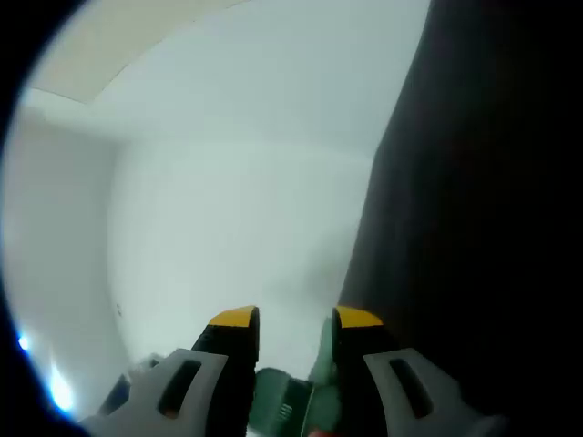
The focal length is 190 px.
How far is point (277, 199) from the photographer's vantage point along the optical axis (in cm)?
63.5

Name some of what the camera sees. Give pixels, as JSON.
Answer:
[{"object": "dustpan", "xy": [290, 405]}, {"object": "tabletop", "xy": [483, 228]}]

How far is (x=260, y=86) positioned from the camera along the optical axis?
0.930 ft

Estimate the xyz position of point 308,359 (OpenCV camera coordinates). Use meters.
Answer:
(0.062, 0.554, 0.625)

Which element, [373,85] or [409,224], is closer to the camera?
[409,224]

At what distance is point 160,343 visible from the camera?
0.84 meters

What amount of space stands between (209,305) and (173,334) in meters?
0.44

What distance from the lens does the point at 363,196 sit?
1.869ft

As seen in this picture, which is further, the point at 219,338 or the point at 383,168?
the point at 383,168

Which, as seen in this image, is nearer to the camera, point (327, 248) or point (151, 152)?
point (327, 248)

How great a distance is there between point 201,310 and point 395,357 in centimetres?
88.5

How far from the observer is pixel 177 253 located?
0.75m

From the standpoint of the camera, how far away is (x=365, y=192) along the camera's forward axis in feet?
1.86

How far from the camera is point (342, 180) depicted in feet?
1.92

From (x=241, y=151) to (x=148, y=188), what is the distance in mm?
596

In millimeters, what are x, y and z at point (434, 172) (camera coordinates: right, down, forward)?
(100, -34, 105)

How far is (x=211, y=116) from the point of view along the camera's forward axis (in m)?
0.45

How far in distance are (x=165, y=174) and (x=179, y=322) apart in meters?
0.76
